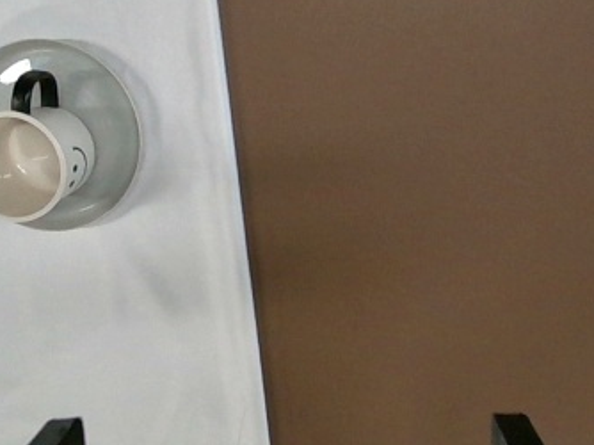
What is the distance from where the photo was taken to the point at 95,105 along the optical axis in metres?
0.659

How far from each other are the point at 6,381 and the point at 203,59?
15.82 inches

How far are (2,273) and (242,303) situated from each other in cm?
24.7

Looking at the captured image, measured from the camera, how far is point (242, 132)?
0.657 m

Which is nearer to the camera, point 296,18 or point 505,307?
point 296,18

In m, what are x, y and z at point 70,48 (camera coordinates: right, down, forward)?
(-0.213, -0.164, 0.649)

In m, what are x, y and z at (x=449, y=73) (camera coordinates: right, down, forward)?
(0.140, -0.137, 0.622)

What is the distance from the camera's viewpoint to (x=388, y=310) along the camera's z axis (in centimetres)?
68.9

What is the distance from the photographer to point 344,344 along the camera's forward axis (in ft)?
2.306

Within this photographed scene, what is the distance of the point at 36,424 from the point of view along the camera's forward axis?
0.761 m

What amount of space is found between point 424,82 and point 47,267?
0.418 metres

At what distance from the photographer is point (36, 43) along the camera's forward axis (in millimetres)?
652

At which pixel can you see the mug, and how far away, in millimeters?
[20,166], 641 millimeters

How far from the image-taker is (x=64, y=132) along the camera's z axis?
0.619 metres

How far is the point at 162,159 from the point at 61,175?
0.104 metres

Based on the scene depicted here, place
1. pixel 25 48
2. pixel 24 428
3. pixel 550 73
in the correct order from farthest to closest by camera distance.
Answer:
pixel 24 428, pixel 25 48, pixel 550 73

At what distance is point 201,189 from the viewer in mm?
675

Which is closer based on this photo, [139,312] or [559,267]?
[559,267]
